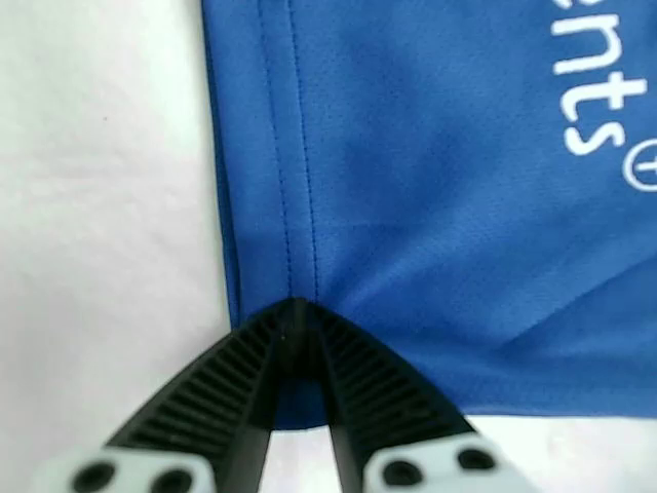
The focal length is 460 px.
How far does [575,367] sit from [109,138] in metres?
0.14

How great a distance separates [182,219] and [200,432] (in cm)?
6.1

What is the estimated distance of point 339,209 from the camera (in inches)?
4.71

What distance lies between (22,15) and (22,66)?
0.01 meters

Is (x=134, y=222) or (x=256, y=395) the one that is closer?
(x=256, y=395)

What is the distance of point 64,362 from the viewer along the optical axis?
0.14 meters

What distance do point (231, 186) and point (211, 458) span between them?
6.6 cm

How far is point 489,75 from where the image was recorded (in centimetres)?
11.3

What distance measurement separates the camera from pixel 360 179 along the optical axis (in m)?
0.12

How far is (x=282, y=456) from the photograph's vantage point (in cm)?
13.5

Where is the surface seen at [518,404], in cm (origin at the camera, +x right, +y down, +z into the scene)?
(4.9, 4.0, 12.0)

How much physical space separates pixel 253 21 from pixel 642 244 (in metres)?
0.11

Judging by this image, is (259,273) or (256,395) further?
(259,273)

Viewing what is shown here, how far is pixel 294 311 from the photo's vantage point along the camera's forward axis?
116 mm

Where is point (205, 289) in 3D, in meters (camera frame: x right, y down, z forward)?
(-0.034, 0.011, 0.128)

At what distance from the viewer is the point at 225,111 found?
11.6 cm

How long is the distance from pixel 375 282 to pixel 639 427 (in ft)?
0.27

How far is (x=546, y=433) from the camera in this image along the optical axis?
0.13 m

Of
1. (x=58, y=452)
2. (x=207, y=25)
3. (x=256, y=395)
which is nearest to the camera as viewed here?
(x=256, y=395)

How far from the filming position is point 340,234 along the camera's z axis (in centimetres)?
12.0

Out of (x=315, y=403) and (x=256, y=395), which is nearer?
(x=256, y=395)

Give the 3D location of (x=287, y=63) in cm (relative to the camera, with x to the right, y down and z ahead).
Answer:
(-1.0, -4.6, 11.5)

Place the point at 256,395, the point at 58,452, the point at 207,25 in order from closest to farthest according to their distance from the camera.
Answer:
the point at 256,395, the point at 207,25, the point at 58,452
